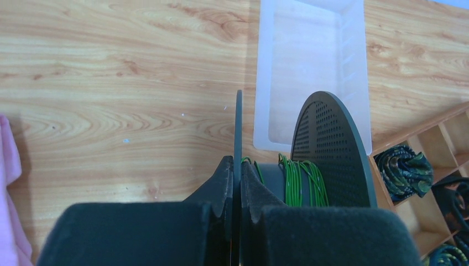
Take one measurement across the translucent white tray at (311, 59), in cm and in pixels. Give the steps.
True size ~ 17.9 cm
Edges: (257, 77), (366, 77)
Apparent size = 366 - 257 = 109 px
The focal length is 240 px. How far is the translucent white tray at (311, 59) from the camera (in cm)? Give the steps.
Depth = focal length * true size / apparent size = 240 * 17.9 / 109 = 39.4 cm
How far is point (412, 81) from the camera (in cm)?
49.3
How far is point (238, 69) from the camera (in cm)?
38.5
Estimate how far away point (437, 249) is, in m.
0.359
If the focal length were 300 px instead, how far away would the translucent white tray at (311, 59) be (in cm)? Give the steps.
Depth = focal length * true size / apparent size = 300 * 17.9 / 109 = 49.3 cm
